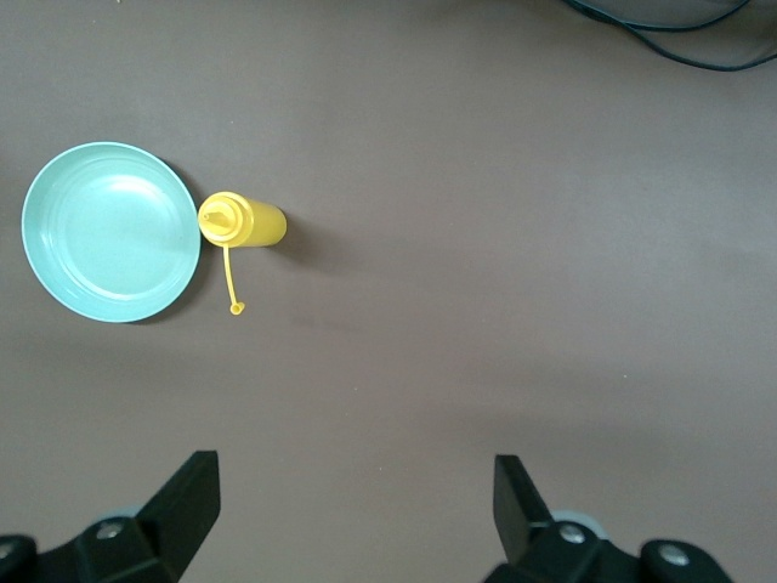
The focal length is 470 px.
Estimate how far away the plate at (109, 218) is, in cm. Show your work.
Physical span: about 19.9 cm
Opposite edges: (111, 142), (111, 321)
Apparent span = 321 - 142 = 179 px
Distance from the camera = focal length * physical span / apparent span = 470 * 19.9 / 179 = 52.3 cm
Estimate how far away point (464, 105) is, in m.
0.517
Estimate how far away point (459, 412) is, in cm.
55.8
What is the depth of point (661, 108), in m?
0.513
